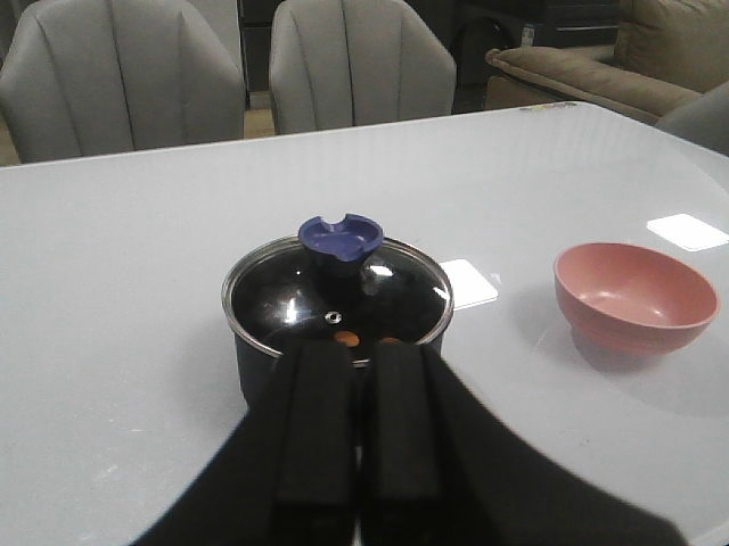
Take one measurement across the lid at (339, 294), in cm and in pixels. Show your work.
True size ≈ 16.7 cm
Edges: (225, 306), (449, 284)
Size in the image = √((449 - 225)² + (306 - 284)²) = 225 px
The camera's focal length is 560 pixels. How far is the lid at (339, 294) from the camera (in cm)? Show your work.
Depth = focal length × true size / size in the image = 560 × 16.7 / 225 = 41.6 cm
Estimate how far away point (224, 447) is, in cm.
7.9
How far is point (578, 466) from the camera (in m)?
0.395
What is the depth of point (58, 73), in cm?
113.6
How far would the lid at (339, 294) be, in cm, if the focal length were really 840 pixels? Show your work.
Depth = focal length × true size / size in the image = 840 × 16.7 / 225 = 62.3 cm
